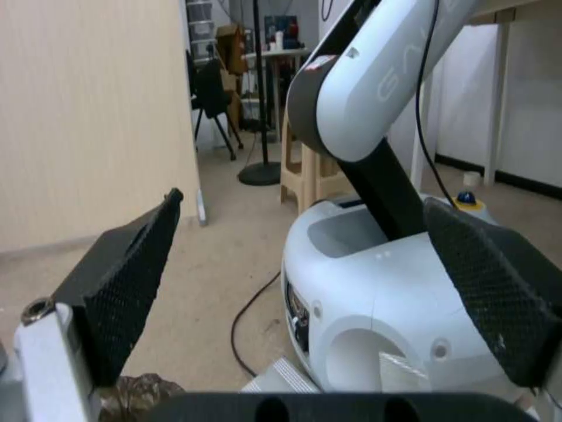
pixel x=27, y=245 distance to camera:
126.2 centimetres
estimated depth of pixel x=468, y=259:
9.5 centimetres
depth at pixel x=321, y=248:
63.3 centimetres
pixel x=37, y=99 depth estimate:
116.5 centimetres
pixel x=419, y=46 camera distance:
45.4 centimetres
